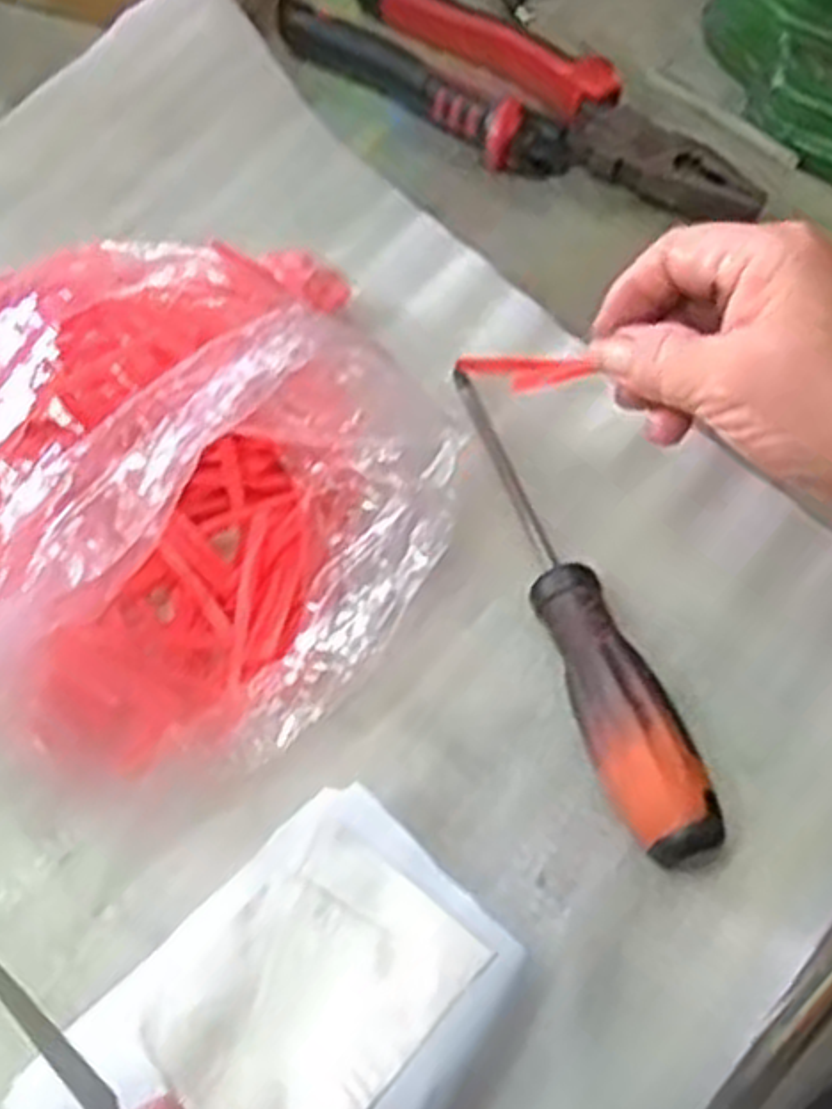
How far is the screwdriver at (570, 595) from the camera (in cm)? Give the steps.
Edge pixels: (456, 367), (702, 857)
Physical size across the view ≈ 19.0 cm
Apparent size = sqrt((702 - 456)^2 + (857 - 367)^2) = 548 px
Focal length ≈ 1260 px
Depth = focal length * physical size / apparent size = 1260 * 19.0 / 548 = 43.7 cm
